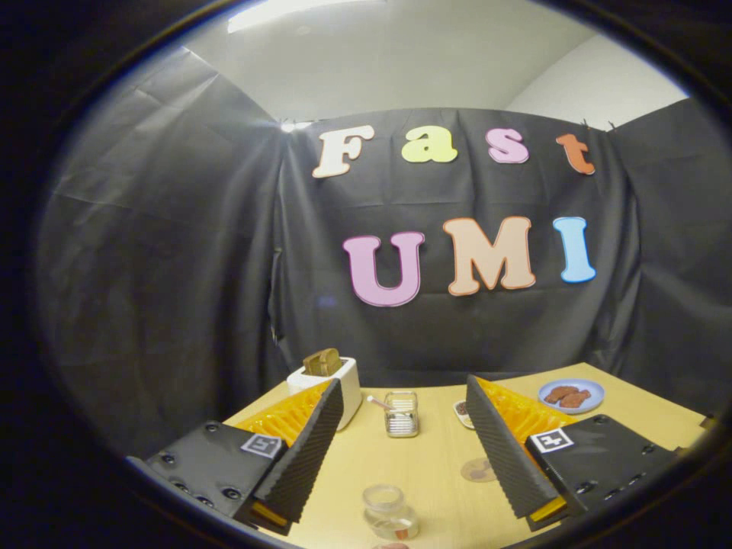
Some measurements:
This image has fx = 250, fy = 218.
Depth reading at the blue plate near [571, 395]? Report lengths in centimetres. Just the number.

40.8

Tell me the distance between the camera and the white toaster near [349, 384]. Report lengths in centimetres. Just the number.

52.9

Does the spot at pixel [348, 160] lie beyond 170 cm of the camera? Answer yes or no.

No.

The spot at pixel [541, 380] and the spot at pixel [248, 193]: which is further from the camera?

spot at pixel [248, 193]

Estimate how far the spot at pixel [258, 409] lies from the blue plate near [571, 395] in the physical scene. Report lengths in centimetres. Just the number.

83.9

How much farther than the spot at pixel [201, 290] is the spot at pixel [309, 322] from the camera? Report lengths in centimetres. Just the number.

24.4

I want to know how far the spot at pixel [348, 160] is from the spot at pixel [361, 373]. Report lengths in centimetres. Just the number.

94.8

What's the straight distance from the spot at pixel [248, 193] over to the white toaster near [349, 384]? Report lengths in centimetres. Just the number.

81.6

